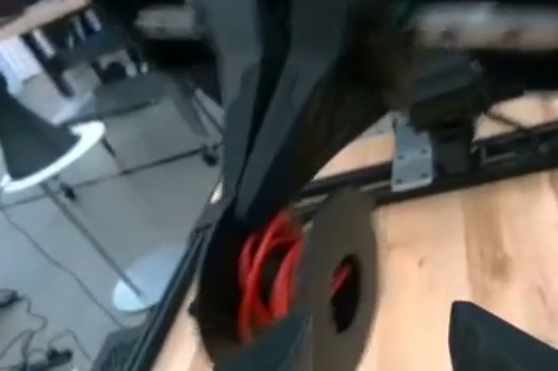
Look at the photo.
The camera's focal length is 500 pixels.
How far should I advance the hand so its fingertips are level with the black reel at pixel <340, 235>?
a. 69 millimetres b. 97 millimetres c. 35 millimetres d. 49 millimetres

d

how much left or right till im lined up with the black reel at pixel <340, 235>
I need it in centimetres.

1.1 centimetres to the left

